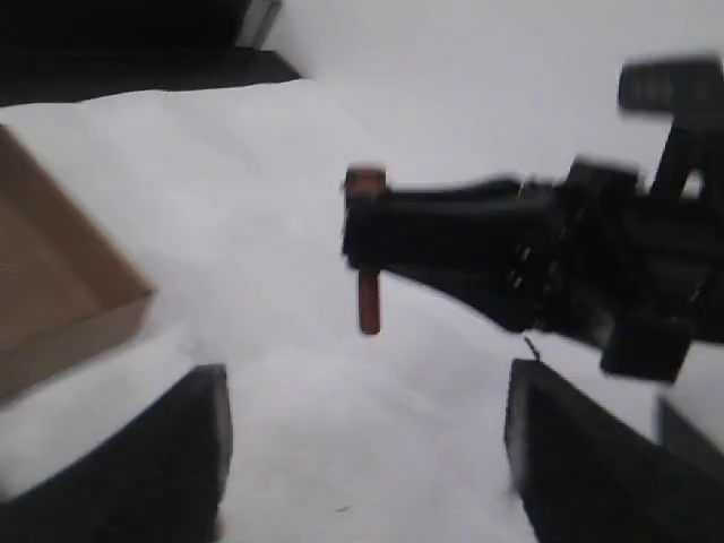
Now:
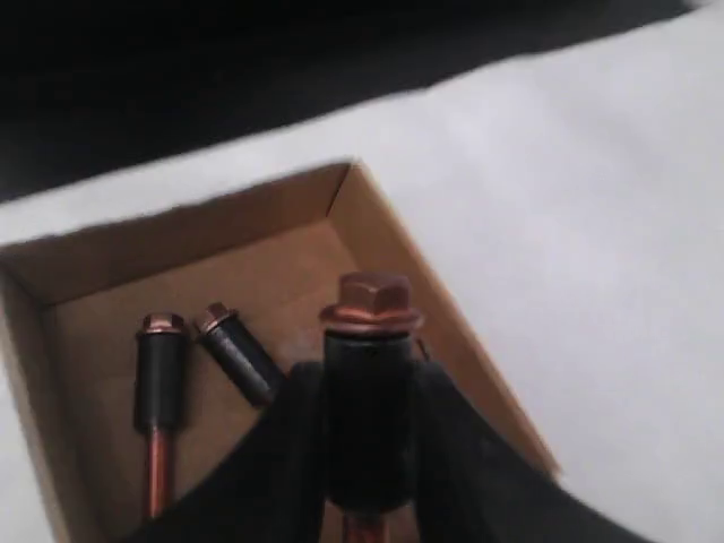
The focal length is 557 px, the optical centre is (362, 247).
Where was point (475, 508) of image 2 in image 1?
on the gripper
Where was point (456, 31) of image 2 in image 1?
out of view
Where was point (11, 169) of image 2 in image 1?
out of view
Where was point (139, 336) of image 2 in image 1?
out of view
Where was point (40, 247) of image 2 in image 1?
out of view
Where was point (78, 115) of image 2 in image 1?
out of view
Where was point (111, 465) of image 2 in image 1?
out of view
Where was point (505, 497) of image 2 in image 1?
on the gripper
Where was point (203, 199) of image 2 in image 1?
out of view
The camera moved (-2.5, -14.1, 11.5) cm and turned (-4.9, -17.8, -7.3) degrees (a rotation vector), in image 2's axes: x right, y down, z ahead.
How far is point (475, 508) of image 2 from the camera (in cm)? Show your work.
Same point in image 1: it moves with the camera, so can't triangulate
Depth ≈ 6.7 cm
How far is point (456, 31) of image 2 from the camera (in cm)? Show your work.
Same point in image 1: out of view, so can't triangulate
Depth ≈ 37.6 cm
